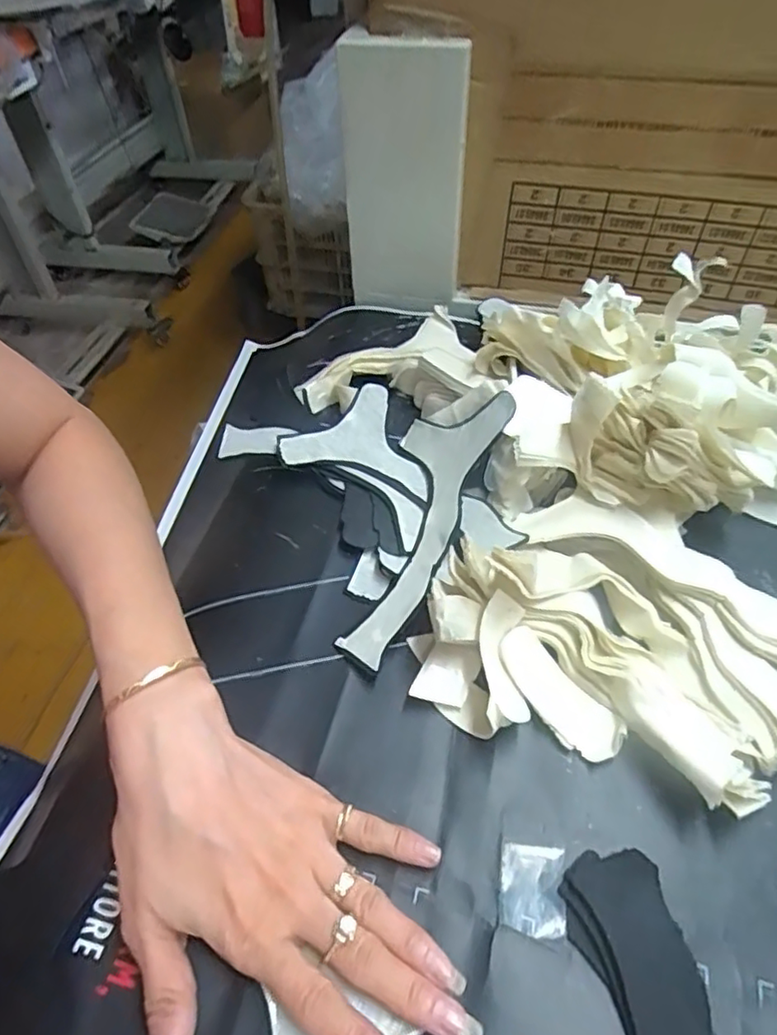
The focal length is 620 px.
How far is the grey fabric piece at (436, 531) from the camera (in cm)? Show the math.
Edges: (499, 392), (365, 669)
True size ≈ 18.5 cm
Size in pixels = √((499 − 365)² + (669 − 392)²) = 308 px
Distance = focal length × true size / size in pixels = 620 × 18.5 / 308 = 37.2 cm
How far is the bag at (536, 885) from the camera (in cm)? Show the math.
Edges: (532, 845), (532, 938)
True size ≈ 4.1 cm
Size in pixels = 938 − 845 = 93 px
Distance = focal length × true size / size in pixels = 620 × 4.1 / 93 = 27.3 cm
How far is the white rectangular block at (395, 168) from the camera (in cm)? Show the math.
Edges: (404, 37), (388, 305)
True size ≈ 23.1 cm
Size in pixels = √((404 − 388)² + (305 − 37)²) = 268 px
Distance = focal length × true size / size in pixels = 620 × 23.1 / 268 = 53.4 cm
